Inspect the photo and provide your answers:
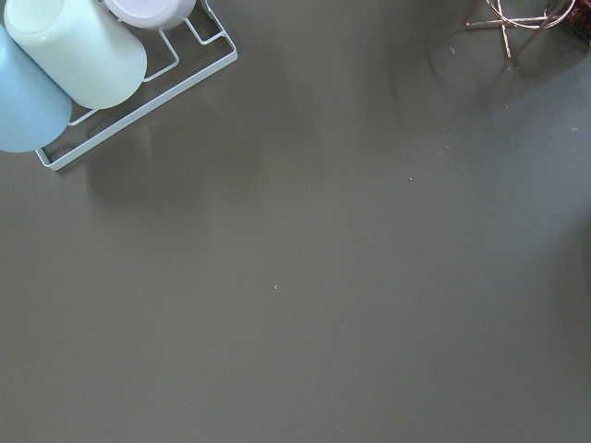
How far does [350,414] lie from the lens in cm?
39.6

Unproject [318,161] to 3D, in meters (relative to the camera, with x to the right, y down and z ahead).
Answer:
(0.022, -0.064, 0.434)

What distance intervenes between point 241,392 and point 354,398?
0.10 metres

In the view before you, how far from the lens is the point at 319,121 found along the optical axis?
0.44m

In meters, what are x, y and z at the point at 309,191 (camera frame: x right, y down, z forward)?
(0.014, -0.033, 0.429)

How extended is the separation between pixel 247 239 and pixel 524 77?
0.33m

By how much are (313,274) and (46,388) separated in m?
0.28

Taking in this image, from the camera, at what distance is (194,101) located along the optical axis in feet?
1.47

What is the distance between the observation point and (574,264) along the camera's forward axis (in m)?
0.41

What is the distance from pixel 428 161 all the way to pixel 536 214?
0.382 feet

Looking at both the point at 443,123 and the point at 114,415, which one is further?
the point at 443,123

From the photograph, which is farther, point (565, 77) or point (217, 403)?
point (565, 77)

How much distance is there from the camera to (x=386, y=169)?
1.413 ft

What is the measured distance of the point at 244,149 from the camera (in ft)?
1.44

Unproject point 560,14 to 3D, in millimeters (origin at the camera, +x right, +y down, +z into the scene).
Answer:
(279, -221, 448)

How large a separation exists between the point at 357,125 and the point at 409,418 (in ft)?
0.94

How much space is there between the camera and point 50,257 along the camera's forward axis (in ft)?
1.40

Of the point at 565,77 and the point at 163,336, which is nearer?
the point at 163,336

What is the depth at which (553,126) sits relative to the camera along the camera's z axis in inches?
17.05

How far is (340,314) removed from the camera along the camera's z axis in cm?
41.0

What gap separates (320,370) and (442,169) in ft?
0.75
